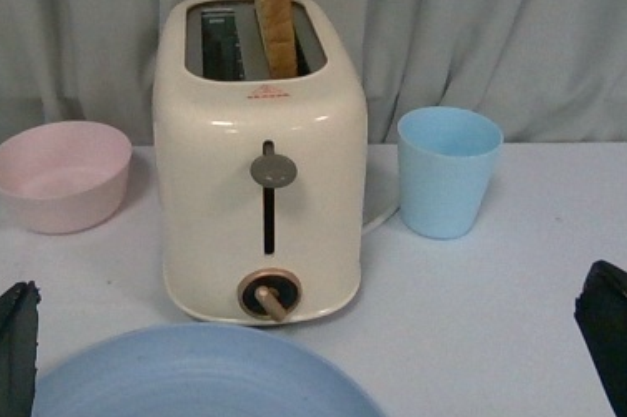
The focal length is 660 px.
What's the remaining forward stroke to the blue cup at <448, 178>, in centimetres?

Projected onto the approach axis, the distance from the fingertips to the blue cup at <448, 178> comes to 32.5 centimetres.

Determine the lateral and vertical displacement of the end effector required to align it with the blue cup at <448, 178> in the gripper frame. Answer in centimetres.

The sideways and vertical offset from the gripper's axis to the blue cup at <448, 178> is 15.0 centimetres to the right and 19.6 centimetres down.

